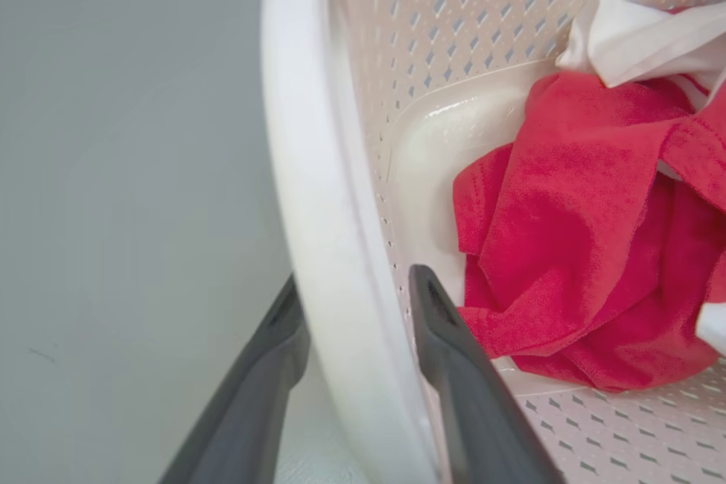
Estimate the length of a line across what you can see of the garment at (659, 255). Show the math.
Physical size: about 13.0 cm
Edges: (628, 83), (681, 378)
Size in the image = sqrt((681 - 628)^2 + (378 - 83)^2) = 300 px
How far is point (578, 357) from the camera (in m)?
0.16
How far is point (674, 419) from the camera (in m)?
0.15
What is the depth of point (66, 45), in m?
0.22
